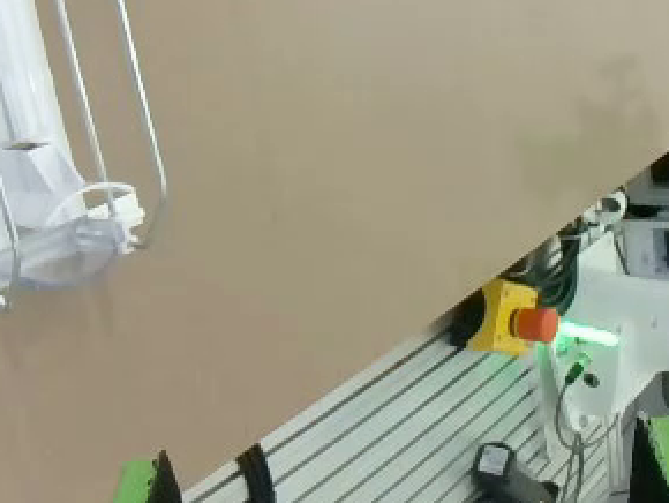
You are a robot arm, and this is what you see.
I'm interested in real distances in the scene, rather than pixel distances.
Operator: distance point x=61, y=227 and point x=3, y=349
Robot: 67 millimeters
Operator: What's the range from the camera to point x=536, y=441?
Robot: 1037 millimeters
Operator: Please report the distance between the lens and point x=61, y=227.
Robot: 373 millimeters
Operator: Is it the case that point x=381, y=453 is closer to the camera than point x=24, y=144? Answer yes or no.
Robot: No
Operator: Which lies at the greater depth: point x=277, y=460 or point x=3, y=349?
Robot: Point x=277, y=460
